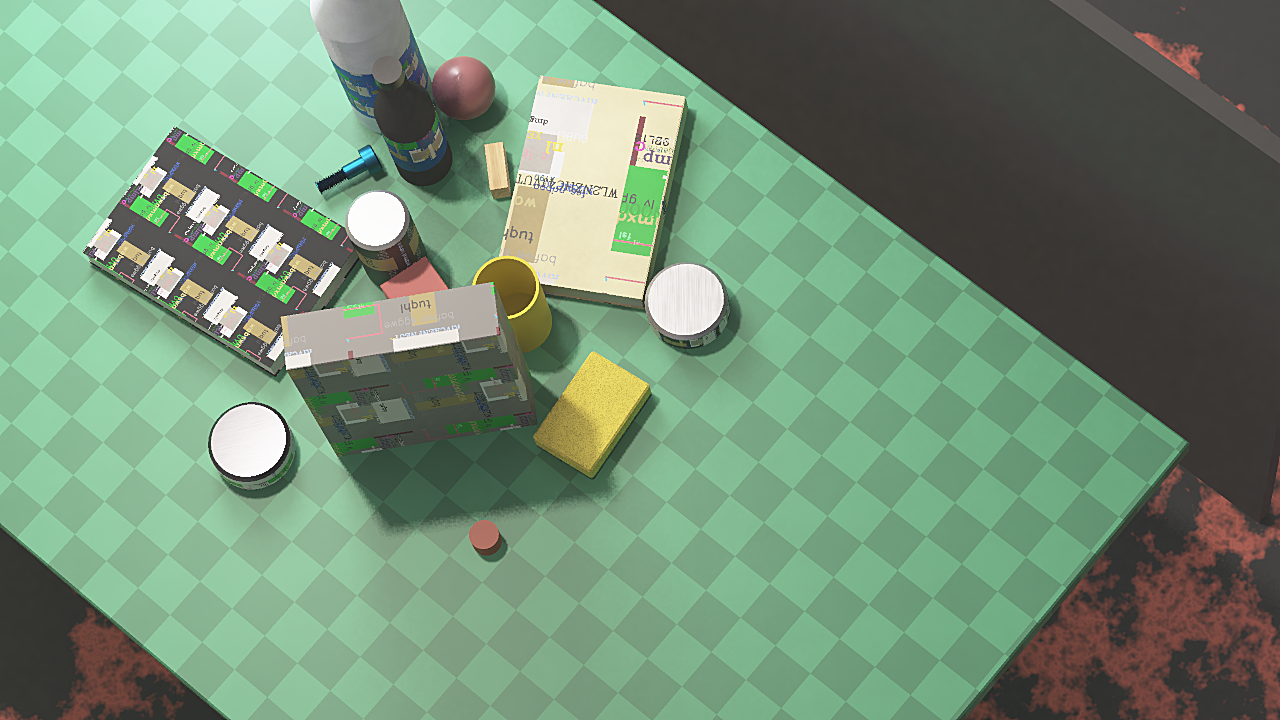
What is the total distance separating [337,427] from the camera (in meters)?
3.651

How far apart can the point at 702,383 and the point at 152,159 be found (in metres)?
0.630

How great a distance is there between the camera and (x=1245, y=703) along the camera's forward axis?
4218mm

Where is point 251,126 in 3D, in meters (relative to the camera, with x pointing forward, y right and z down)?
(3.868, -0.410, -0.246)

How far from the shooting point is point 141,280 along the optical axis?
379.0 centimetres

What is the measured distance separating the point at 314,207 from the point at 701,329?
441 millimetres

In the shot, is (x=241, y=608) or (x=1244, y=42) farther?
(x=1244, y=42)

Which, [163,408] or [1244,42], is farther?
[1244,42]

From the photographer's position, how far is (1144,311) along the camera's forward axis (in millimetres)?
3954

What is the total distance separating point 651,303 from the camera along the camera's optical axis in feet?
12.194

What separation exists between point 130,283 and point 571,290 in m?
0.463

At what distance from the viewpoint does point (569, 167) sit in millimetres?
3782

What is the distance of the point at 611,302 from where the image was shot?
3758 mm

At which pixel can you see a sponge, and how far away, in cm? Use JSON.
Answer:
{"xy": [592, 415], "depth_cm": 369.0}

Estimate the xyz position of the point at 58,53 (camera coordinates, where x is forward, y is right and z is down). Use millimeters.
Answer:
(3921, -622, -328)

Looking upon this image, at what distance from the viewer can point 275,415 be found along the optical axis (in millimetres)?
3719

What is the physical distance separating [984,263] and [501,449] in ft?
2.513

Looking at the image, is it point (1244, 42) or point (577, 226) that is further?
point (1244, 42)
